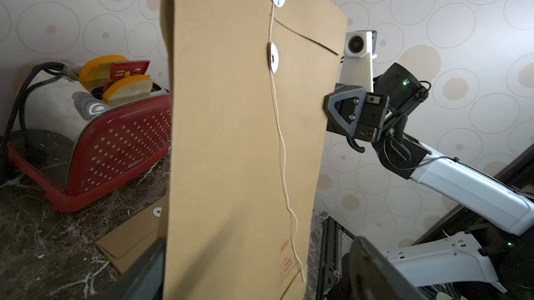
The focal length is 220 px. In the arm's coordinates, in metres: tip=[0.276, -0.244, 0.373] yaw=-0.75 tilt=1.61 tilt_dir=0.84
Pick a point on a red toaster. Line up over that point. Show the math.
Red toaster: pixel (99, 135)
Going straight down, the gripper lands: below the picture
Error right in the picture: about -0.193 m
Error up in the picture: about 0.256 m
Picture right, in the arm's axes = (cos(yaw), sin(yaw)) = (cos(-0.75), sin(-0.75)) = (0.732, -0.682)
Picture up, in the arm's axes = (-sin(yaw), cos(yaw)) = (0.682, 0.732)
Move = error right * picture right + error up * picture up = -0.193 * (0.732, -0.682) + 0.256 * (0.682, 0.732) = (0.033, 0.319) m
New position = tip + move = (0.276, -0.244) + (0.033, 0.319) = (0.309, 0.075) m
Distance to move = sqrt(0.033^2 + 0.319^2) = 0.321 m
Lined up already (within 0.02 m)? 0.321 >= 0.02, so no
